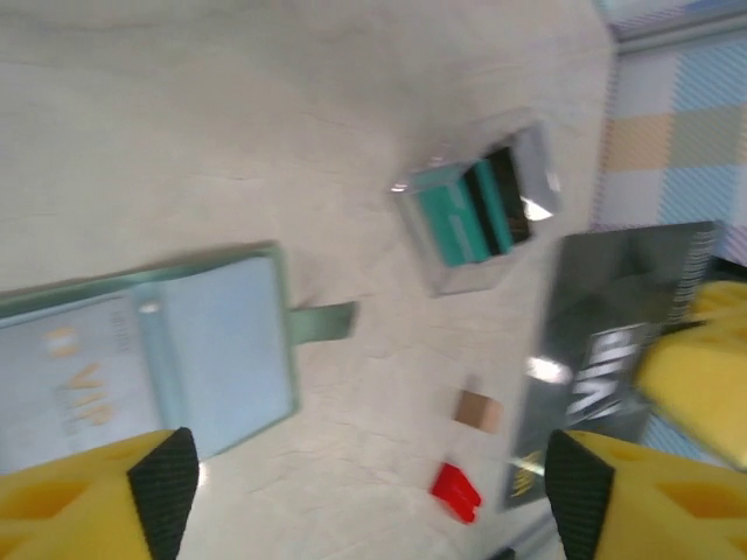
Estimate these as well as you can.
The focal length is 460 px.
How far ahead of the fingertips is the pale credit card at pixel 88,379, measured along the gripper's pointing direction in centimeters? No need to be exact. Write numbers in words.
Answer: eight centimetres
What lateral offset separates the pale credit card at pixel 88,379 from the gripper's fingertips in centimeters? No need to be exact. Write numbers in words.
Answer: left: twelve centimetres
